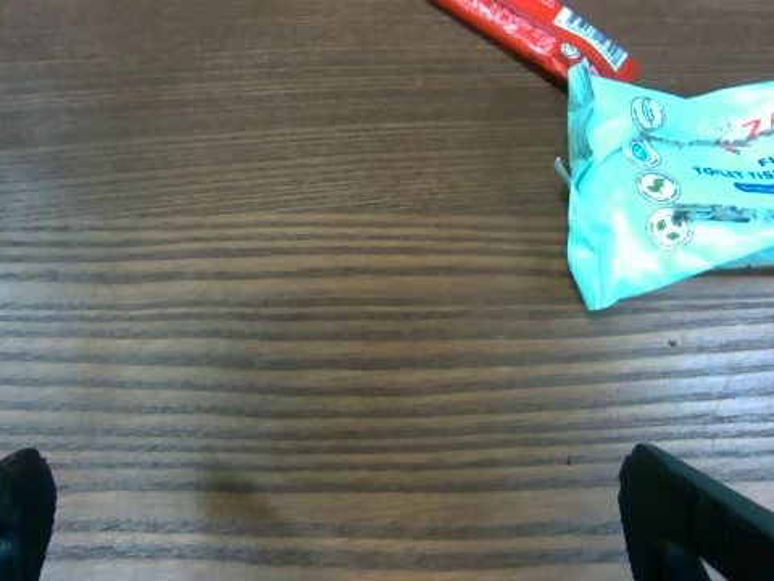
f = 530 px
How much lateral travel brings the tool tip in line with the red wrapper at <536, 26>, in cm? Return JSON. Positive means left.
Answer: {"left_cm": -7.4}
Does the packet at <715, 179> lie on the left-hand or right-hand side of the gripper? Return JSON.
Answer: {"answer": "right"}
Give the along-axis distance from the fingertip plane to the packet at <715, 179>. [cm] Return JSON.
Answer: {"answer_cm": 10.1}
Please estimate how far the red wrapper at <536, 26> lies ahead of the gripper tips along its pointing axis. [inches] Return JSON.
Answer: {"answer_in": 6.3}
